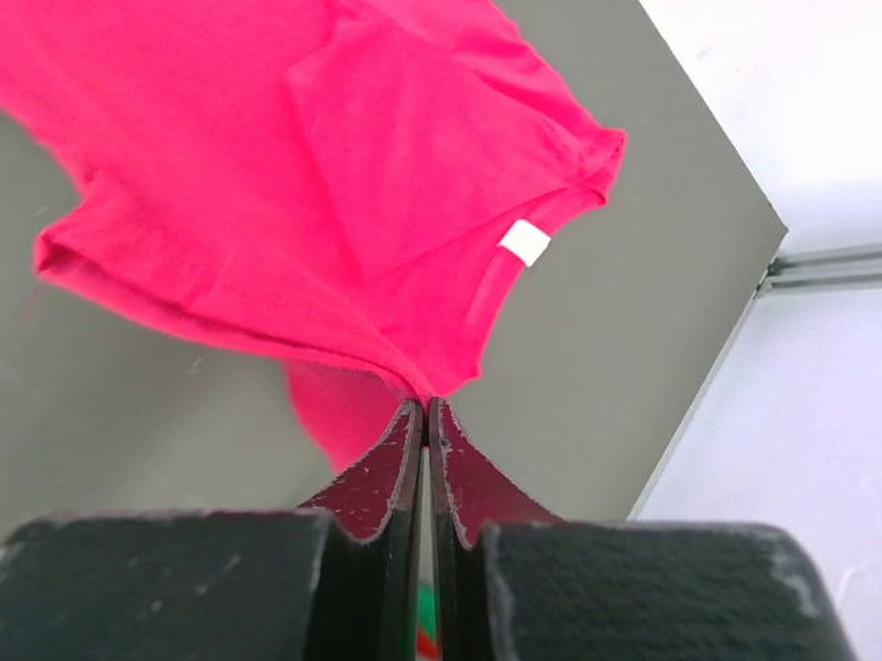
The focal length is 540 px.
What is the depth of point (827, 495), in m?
0.42
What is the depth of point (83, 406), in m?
0.28
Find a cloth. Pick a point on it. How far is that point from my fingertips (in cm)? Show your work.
Where the fingertips would meet: at (427, 408), depth ~ 14.9 cm
Cloth: at (317, 179), depth ~ 33.4 cm
Forward = object depth - fingertip depth = 33.4 - 14.9 = 18.5 cm
Right of the fingertips ~ -7.3 cm
Down from the fingertips ~ -11.6 cm
Total distance = sqrt(forward**2 + right**2 + down**2) = sqrt(18.5**2 + (-7.3)**2 + (-11.6)**2) = 23.0 cm
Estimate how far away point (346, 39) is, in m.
0.34
